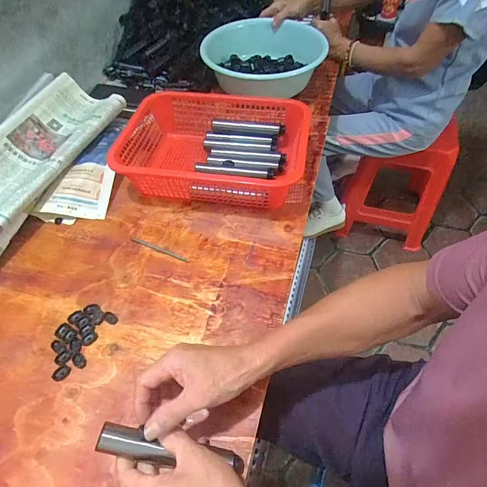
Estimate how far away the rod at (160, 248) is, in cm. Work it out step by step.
Opposite edges: (132, 238), (188, 262)
Real size ~ 10.3 cm
Apparent size = sqrt((188 - 132)**2 + (262 - 238)**2) = 61 px
Focal length ~ 330 px
Distance = focal length * real size / apparent size = 330 * 10.3 / 61 = 55.7 cm
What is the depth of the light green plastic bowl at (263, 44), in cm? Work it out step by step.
Opposite edges: (199, 48), (327, 56)
Real size ~ 32.1 cm
Apparent size = sqrt((327 - 199)**2 + (56 - 48)**2) = 128 px
Distance = focal length * real size / apparent size = 330 * 32.1 / 128 = 82.8 cm
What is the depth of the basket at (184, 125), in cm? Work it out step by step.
Opposite edges: (112, 143), (306, 161)
Real size ~ 38.0 cm
Apparent size = sqrt((306 - 112)**2 + (161 - 143)**2) = 195 px
Distance = focal length * real size / apparent size = 330 * 38.0 / 195 = 64.3 cm
